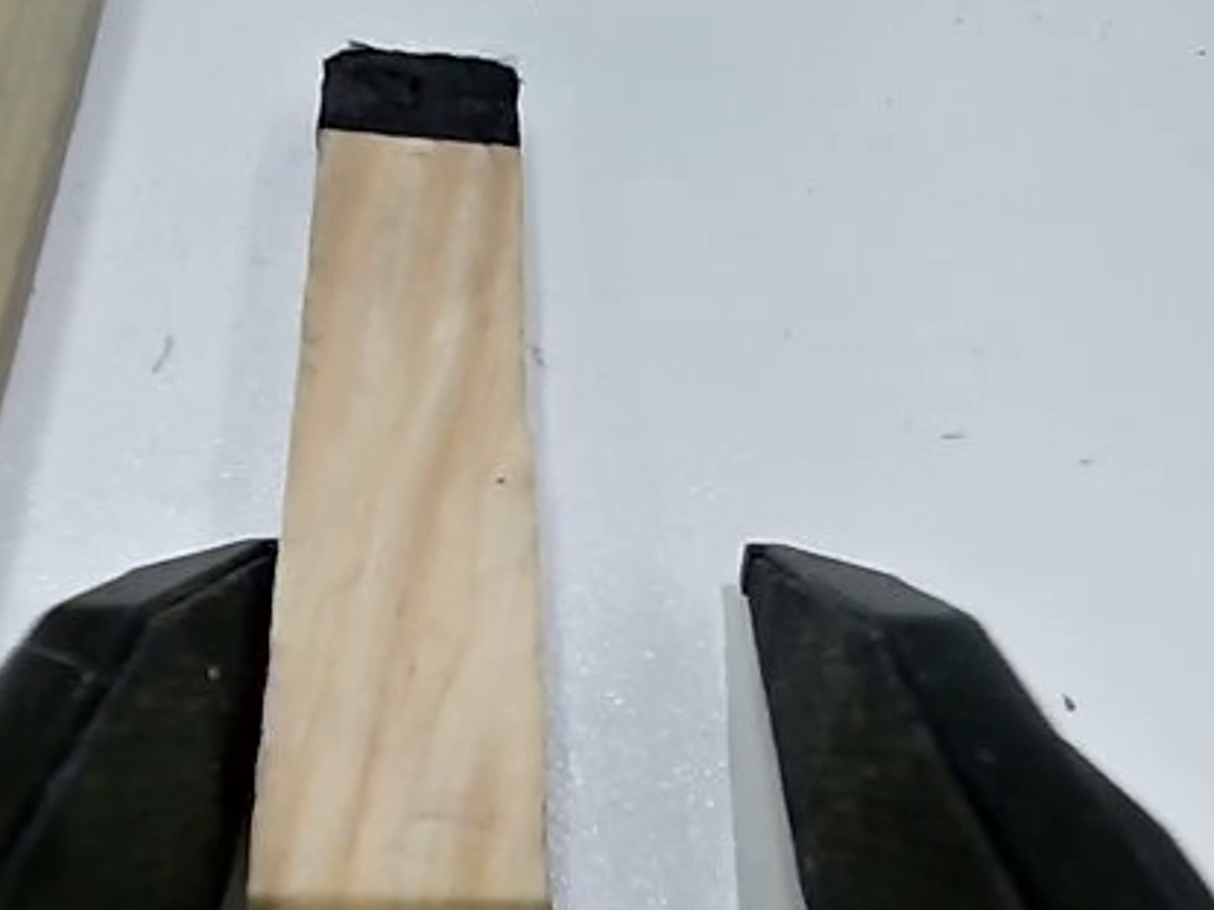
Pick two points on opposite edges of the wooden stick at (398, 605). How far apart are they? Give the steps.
Real size: about 2.5 cm
Edge pixels: (276, 605), (539, 605)
Apparent size = 539 - 276 = 263 px
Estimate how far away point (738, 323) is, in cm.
11.7
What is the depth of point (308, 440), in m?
0.09
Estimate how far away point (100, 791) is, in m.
0.06
